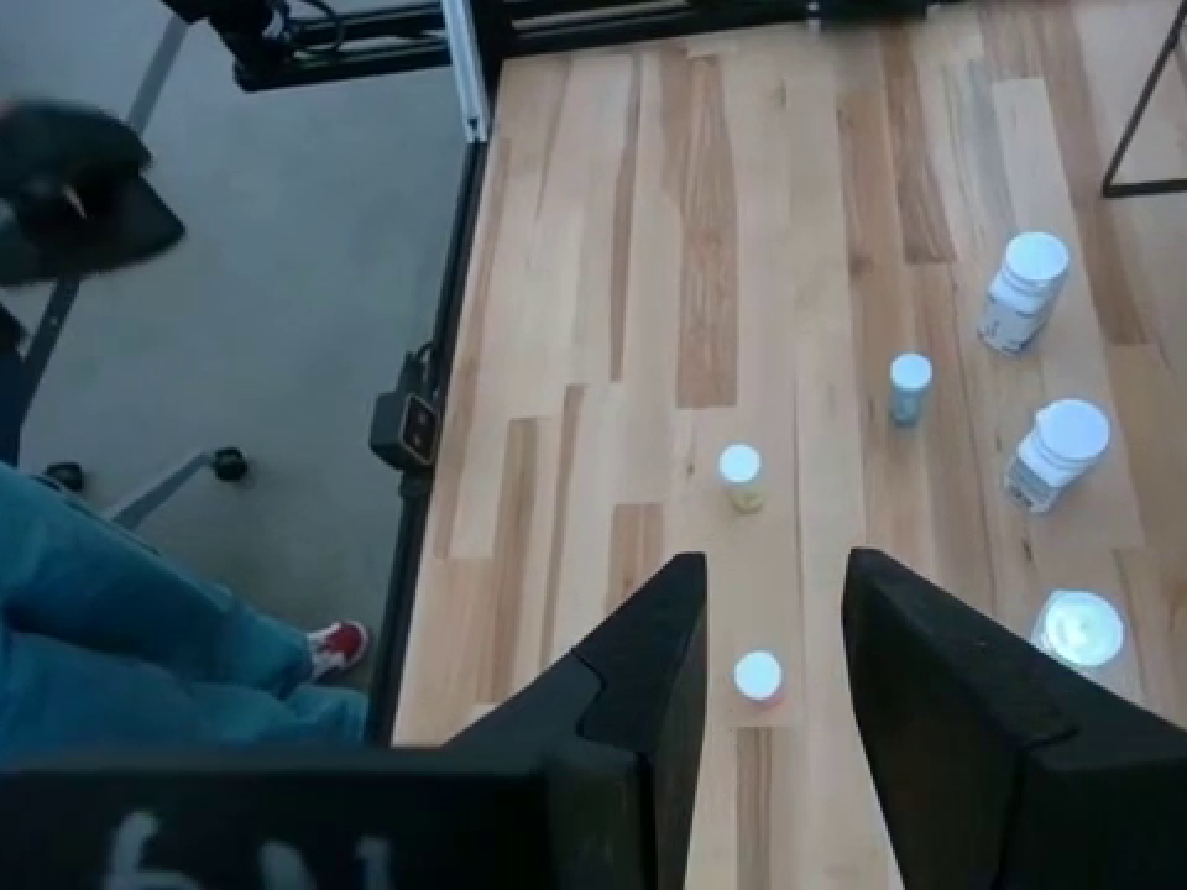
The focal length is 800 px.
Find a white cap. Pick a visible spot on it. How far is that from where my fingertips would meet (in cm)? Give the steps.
Where the fingertips would meet: at (782, 589), depth ≈ 10.9 cm
White cap: at (1084, 631), depth ≈ 41.8 cm
Forward = object depth - fingertip depth = 41.8 - 10.9 = 30.9 cm
Right of the fingertips ≈ 18.8 cm
Down from the fingertips ≈ 7.5 cm
Straight-line distance = √(forward² + right² + down²) = √(30.9² + 18.8² + 7.5²) = 36.9 cm
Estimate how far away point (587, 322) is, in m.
0.652
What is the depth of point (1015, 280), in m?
0.518
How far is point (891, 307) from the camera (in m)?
0.614
